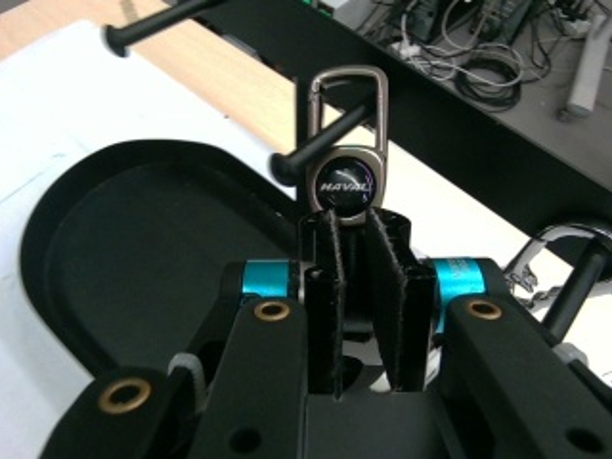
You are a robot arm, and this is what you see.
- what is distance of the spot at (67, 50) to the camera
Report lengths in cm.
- Approximately 37.4 centimeters
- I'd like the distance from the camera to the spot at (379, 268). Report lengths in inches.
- Approximately 3.7 inches
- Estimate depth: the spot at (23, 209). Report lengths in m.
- Approximately 0.293 meters
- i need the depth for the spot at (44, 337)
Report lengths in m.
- Approximately 0.251 meters
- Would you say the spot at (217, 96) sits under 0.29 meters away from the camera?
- No
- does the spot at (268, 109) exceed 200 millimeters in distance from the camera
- Yes
